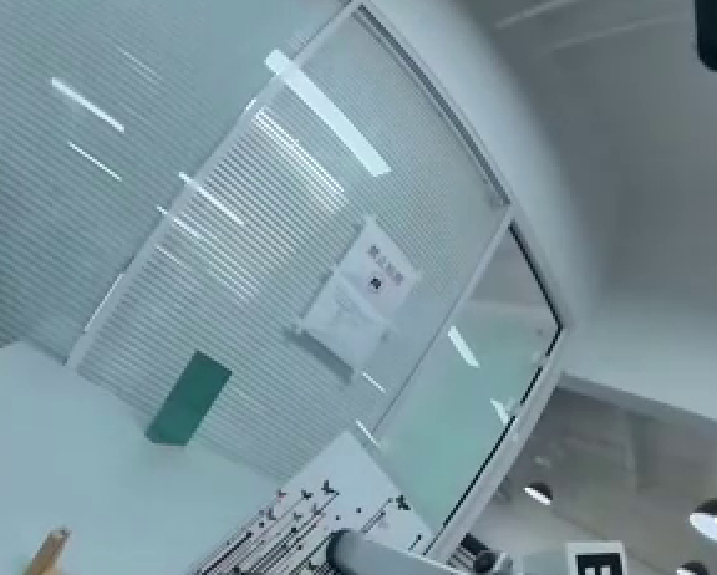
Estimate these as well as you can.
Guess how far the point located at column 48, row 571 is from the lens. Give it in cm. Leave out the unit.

19

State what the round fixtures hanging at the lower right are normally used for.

Lighting the room

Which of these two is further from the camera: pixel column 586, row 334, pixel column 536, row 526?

pixel column 536, row 526

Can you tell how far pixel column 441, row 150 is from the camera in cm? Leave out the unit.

165

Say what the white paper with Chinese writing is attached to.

The paper is stuck on the striped glass partition.

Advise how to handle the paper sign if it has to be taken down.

Peel it off slowly to avoid tearing

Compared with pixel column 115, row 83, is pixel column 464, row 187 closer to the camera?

No

